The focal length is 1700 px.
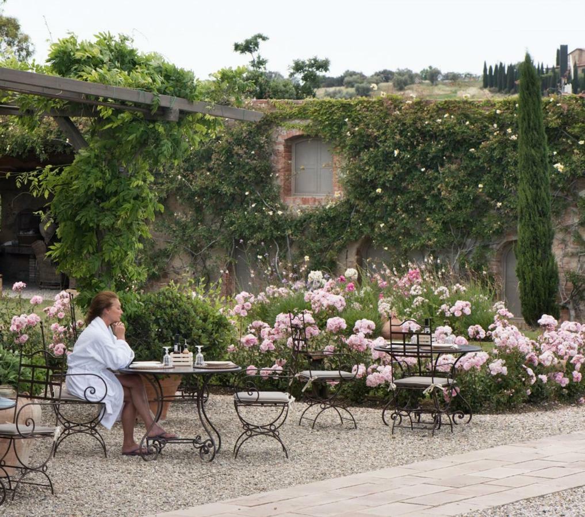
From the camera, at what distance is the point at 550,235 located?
25.2 meters

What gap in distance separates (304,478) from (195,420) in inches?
151

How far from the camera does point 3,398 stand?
31.4ft

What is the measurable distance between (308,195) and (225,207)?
5.81 ft

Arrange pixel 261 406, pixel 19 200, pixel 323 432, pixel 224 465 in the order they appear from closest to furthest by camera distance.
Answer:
pixel 224 465, pixel 323 432, pixel 261 406, pixel 19 200

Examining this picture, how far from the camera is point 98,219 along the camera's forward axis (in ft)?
45.7

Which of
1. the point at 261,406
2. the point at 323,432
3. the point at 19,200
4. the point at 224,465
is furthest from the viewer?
the point at 19,200

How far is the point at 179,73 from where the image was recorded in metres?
14.5

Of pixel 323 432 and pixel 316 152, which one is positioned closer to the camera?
pixel 323 432

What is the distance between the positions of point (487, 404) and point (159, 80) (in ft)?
13.1

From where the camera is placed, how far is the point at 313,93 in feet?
146

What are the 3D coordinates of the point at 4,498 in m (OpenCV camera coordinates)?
(-1.48, 1.24, 8.76)

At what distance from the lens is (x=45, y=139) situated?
3149cm

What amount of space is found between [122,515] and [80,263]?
6042 mm

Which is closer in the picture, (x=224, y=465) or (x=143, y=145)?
(x=224, y=465)

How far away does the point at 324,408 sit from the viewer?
13.7 meters

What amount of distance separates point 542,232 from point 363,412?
36.0ft

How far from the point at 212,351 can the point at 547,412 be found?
9.74ft

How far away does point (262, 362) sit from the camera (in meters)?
16.3

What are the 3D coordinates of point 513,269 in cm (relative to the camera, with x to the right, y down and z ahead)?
(354, 18, 2723)

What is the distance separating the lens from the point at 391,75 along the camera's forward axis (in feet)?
221

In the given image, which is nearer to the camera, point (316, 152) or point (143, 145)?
point (143, 145)

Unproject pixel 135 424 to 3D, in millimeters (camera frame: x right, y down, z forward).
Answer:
(-1236, 1311, 13398)
